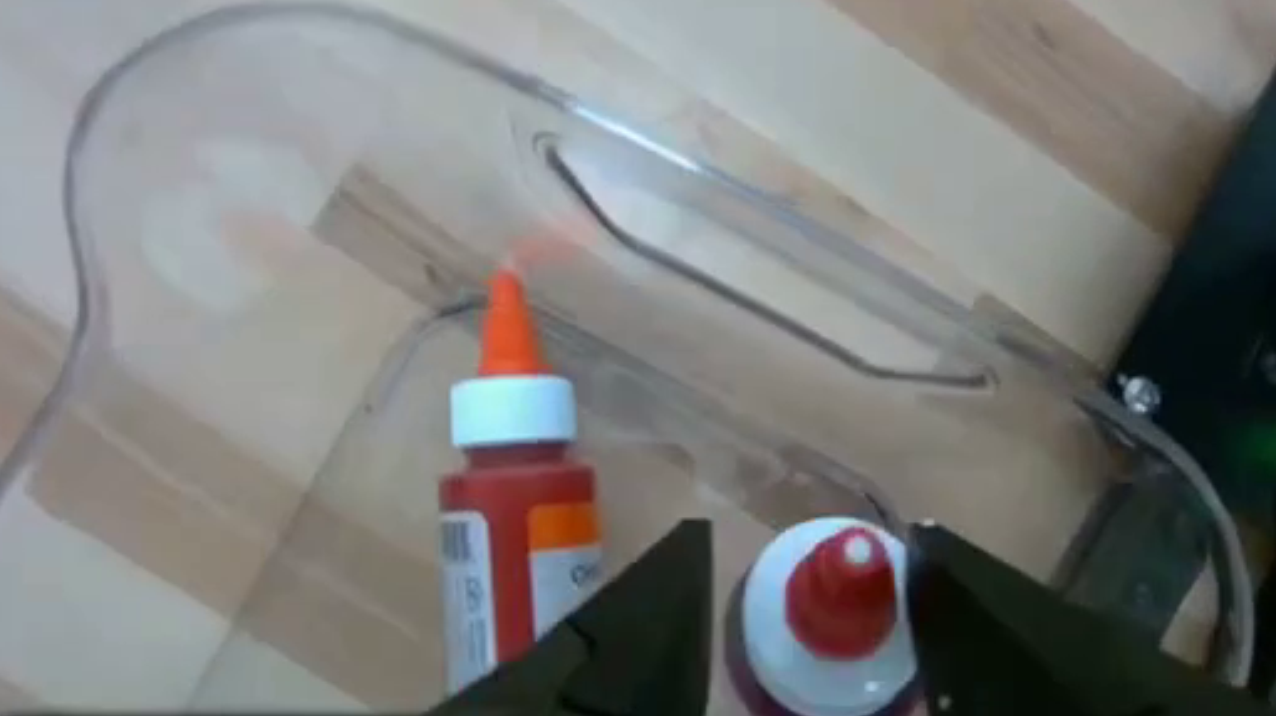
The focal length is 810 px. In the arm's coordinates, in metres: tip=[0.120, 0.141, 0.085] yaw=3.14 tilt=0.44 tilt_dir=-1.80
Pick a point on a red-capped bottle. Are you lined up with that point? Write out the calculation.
Red-capped bottle: at (816, 635)
Spot straight below the gripper: (815, 554)
Gap right in the picture ≈ 0.000 m
Gap up in the picture ≈ -0.011 m
Picture right, in the arm's axes = (cos(yaw), sin(yaw)) = (cos(3.14), sin(3.14)) = (-1.000, 0.002)
Picture up, in the arm's axes = (-sin(yaw), cos(yaw)) = (-0.002, -1.000)
Move = gap right * picture right + gap up * picture up = 0.000 * (-1.000, 0.002) + (-0.011) * (-0.002, -1.000) = (0.000, 0.011) m
New position = tip + move = (0.120, 0.141) + (0.000, 0.011) = (0.120, 0.152) m
Distance to move = sqrt(0.000^2 + 0.011^2) = 0.011 m
Lined up (within 0.02 m)? 0.011 < 0.02, so yes
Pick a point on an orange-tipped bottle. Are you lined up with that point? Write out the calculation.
Orange-tipped bottle: at (519, 486)
Spot straight below the gripper: (815, 554)
Gap right in the picture ≈ -0.050 m
Gap up in the picture ≈ 0.008 m
Picture right, in the arm's axes = (cos(yaw), sin(yaw)) = (cos(3.14), sin(3.14)) = (-1.000, 0.002)
Picture up, in the arm's axes = (-sin(yaw), cos(yaw)) = (-0.002, -1.000)
Move = gap right * picture right + gap up * picture up = -0.050 * (-1.000, 0.002) + 0.008 * (-0.002, -1.000) = (0.050, -0.008) m
New position = tip + move = (0.120, 0.141) + (0.050, -0.008) = (0.170, 0.133) m
Distance to move = sqrt(0.050^2 + (-0.008)^2) = 0.051 m
Lined up (within 0.02 m)? 0.051 >= 0.02, so no
